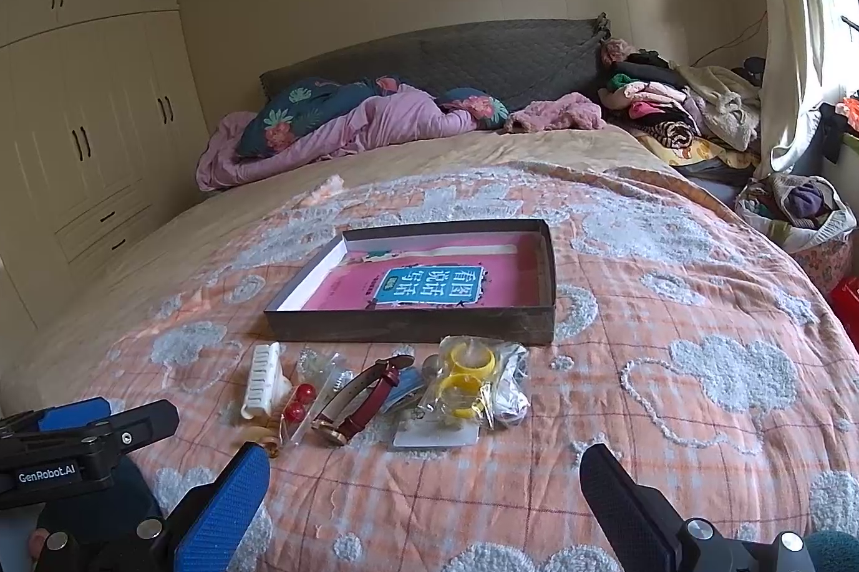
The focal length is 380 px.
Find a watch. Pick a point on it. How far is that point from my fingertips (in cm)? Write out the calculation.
Where the fingertips would meet: at (428, 446), depth ≈ 12.9 cm
Watch: at (382, 374), depth ≈ 29.1 cm
Forward = object depth − fingertip depth = 29.1 − 12.9 = 16.2 cm
Right of the fingertips ≈ -3.4 cm
Down from the fingertips ≈ -1.1 cm
Total distance = √(forward² + right² + down²) = √(16.2² + (-3.4)² + (-1.1)²) = 16.6 cm
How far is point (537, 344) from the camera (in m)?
0.345
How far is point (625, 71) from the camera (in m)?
1.307
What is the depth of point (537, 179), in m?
0.779
